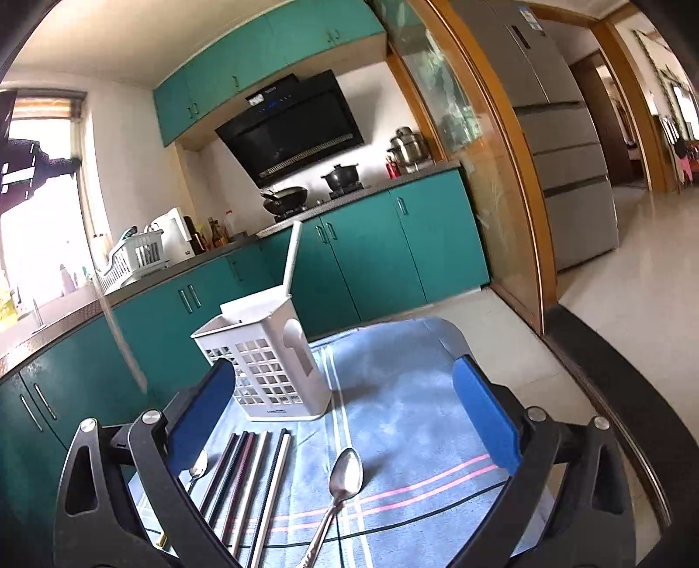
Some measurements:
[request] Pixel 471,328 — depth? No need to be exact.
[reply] Pixel 471,328 sits about 120 centimeters away.
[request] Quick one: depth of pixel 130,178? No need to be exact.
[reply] Somewhere near 119 centimeters.
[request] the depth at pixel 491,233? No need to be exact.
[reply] Approximately 124 centimeters.
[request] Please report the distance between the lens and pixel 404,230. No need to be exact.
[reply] Looks like 145 centimeters.
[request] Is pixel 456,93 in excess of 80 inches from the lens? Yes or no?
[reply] No
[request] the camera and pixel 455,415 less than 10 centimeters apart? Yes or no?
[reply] No
